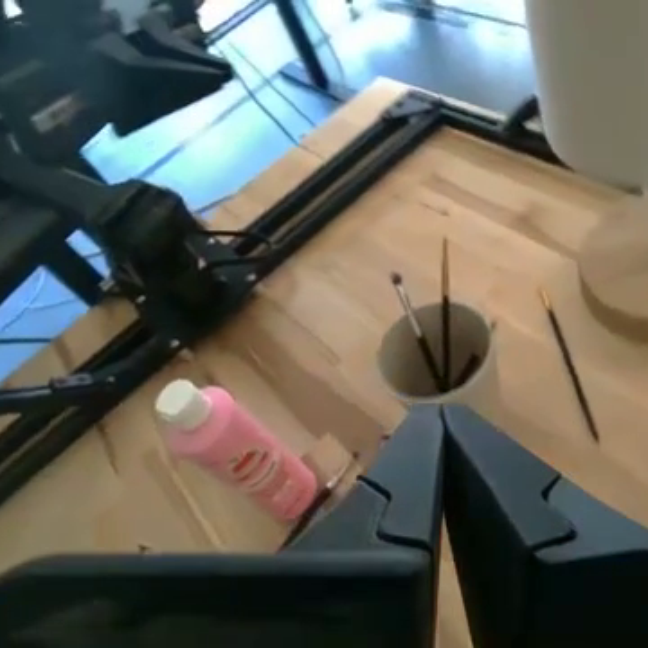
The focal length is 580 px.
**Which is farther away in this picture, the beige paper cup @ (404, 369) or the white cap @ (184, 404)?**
the beige paper cup

